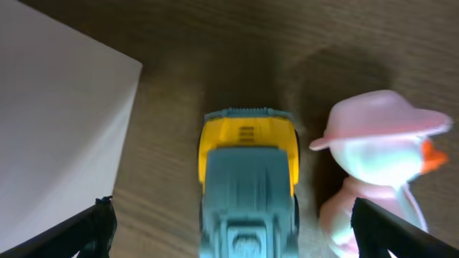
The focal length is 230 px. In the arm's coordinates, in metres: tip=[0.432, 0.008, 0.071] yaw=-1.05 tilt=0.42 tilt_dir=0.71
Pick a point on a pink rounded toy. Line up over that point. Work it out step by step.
Pink rounded toy: pixel (378, 131)
Where the gripper would land: (228, 204)
Offset right in the picture: about 0.073 m
Offset up in the picture: about 0.033 m
Picture right, in the arm's axes = (cos(yaw), sin(yaw)) = (cos(-1.05), sin(-1.05)) = (0.498, -0.867)
Picture up, in the arm's axes = (-sin(yaw), cos(yaw)) = (0.867, 0.498)
Move = offset right * picture right + offset up * picture up = 0.073 * (0.498, -0.867) + 0.033 * (0.867, 0.498) = (0.065, -0.047) m
New position = tip + move = (0.432, 0.008) + (0.065, -0.047) = (0.497, -0.039) m
Distance to move = sqrt(0.065^2 + (-0.047)^2) = 0.080 m
Lined up to begin with (within 0.02 m)? 0.080 >= 0.02, so no
